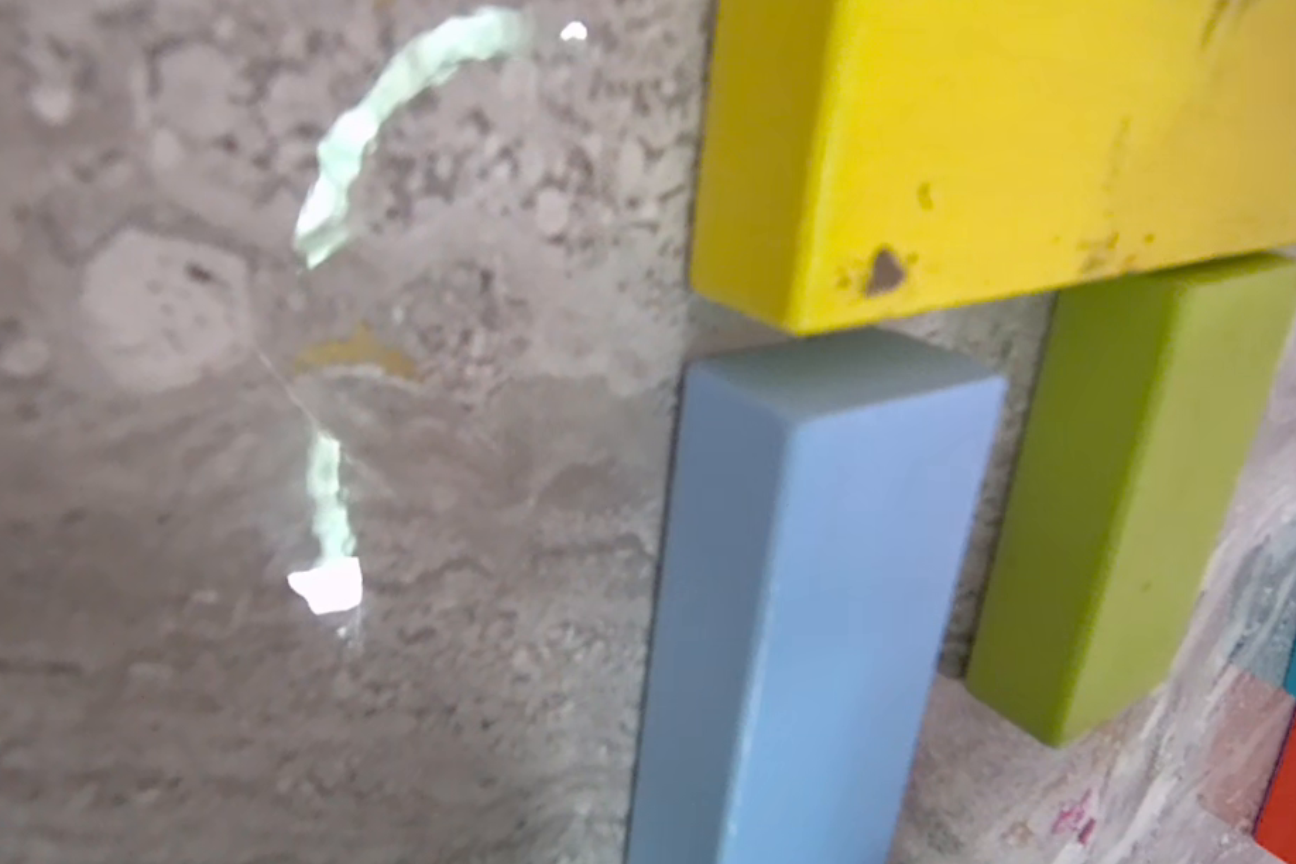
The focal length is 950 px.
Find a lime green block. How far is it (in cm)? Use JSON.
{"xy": [1164, 345], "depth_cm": 10.7}
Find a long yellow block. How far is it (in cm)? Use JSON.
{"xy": [1012, 105], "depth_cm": 7.8}
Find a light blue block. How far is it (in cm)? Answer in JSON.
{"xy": [835, 434], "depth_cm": 8.0}
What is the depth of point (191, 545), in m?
0.068
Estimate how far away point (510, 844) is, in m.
0.098
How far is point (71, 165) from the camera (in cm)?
5.6
